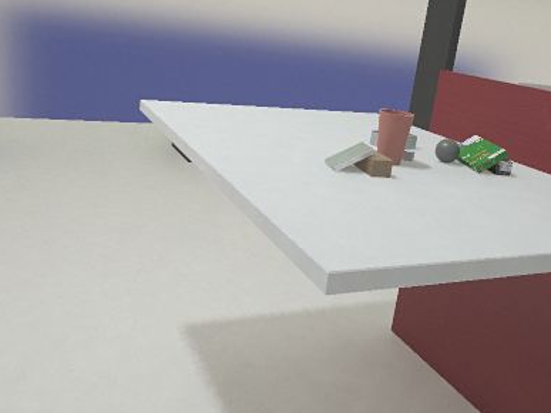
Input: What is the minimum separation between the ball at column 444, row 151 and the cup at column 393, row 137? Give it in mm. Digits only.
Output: 103
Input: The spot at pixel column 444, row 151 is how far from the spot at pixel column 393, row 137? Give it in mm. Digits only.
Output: 158
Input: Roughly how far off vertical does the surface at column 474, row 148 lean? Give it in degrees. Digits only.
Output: 53
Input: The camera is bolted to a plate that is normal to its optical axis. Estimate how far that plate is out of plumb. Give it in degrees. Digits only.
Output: 18
